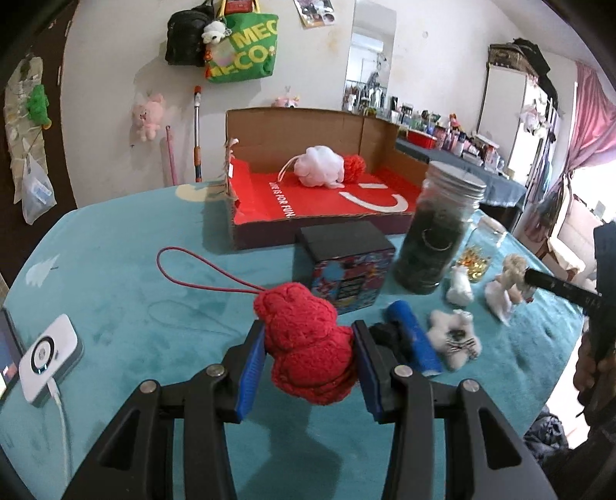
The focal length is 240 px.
Query: How far is the surface at (274, 284) from me, looking through this camera? Tell me briefly.
Result: It's roughly 22.0 centimetres from the lens.
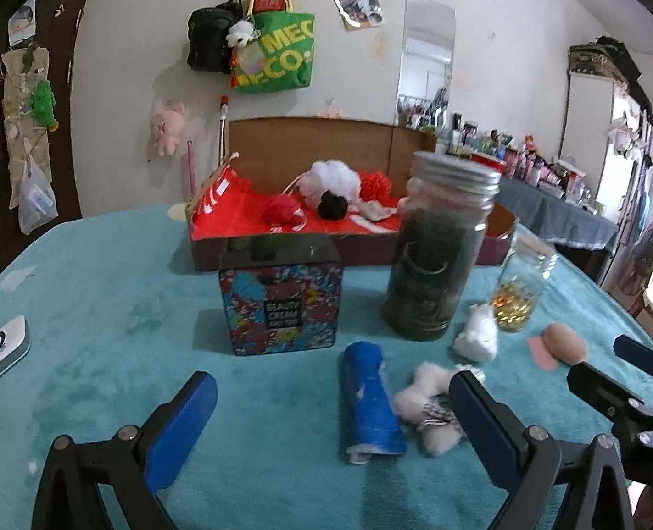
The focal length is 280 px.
Query: How far is the surface at (271, 450) from me, looking through this camera? Tell me briefly.
Result: It's roughly 11.6 centimetres from the lens.
